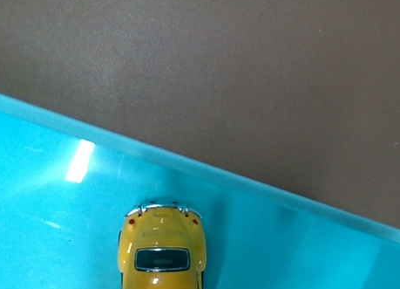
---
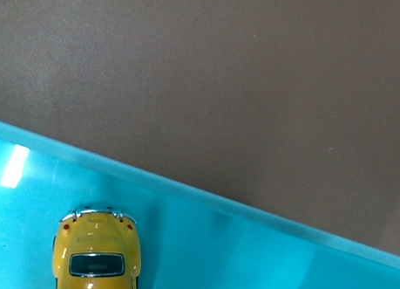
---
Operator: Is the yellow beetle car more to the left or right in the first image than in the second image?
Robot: right
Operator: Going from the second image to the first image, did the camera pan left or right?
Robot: left
